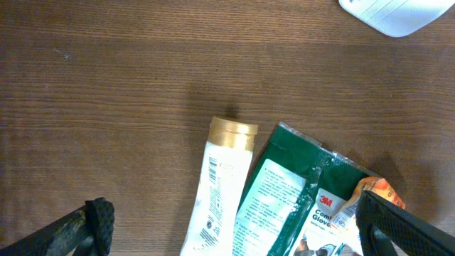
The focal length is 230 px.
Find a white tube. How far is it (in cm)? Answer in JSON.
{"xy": [228, 153], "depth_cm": 21.7}
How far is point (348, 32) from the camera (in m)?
0.27
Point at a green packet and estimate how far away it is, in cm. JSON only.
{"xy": [302, 183], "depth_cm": 26.1}
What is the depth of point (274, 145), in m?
0.27
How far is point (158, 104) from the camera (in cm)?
26.5
